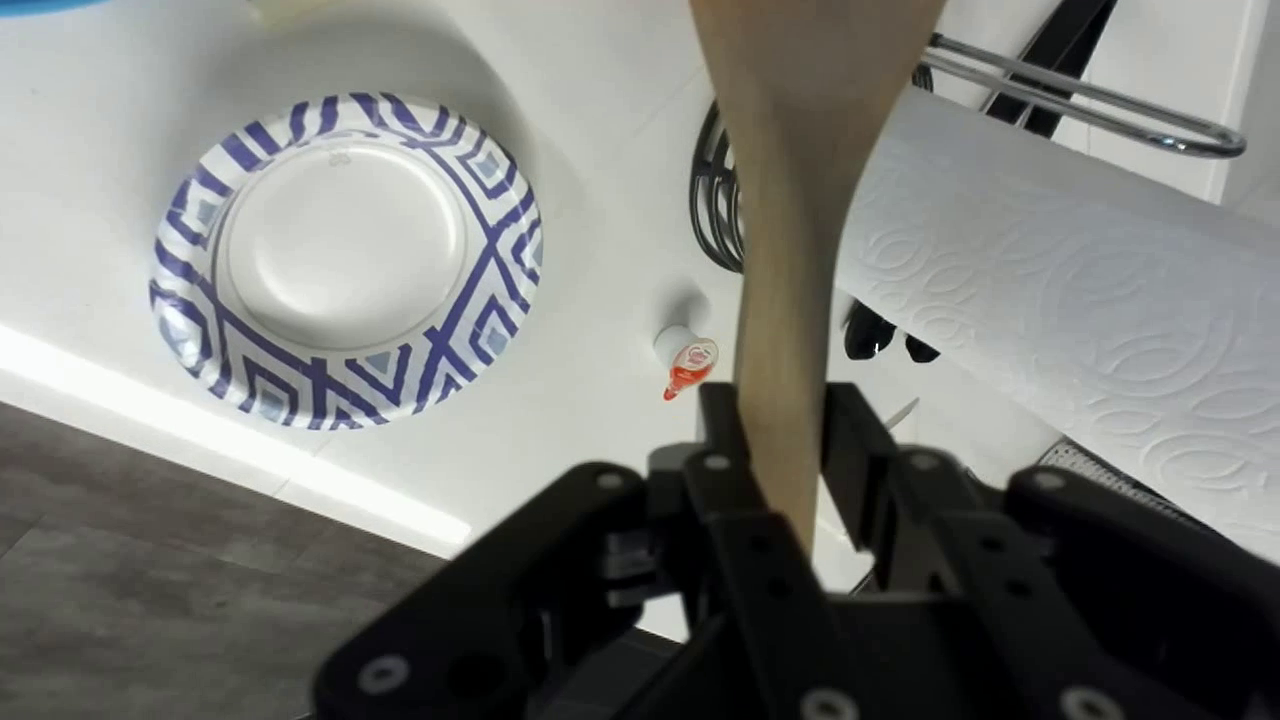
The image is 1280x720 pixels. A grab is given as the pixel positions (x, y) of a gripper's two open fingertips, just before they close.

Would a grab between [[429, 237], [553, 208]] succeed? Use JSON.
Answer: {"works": true}

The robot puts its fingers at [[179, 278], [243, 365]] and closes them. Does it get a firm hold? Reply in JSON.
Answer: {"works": false, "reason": "too_narrow"}

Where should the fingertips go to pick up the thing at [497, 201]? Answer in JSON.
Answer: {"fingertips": [[154, 355], [269, 295]]}

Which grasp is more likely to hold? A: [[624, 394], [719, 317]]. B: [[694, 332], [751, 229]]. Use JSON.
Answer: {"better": "A", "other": "finger_hits_object"}

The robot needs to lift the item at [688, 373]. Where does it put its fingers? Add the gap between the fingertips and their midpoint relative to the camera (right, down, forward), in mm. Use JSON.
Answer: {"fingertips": [[619, 376], [720, 314]], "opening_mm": 79, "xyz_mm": [16, -12, 466]}

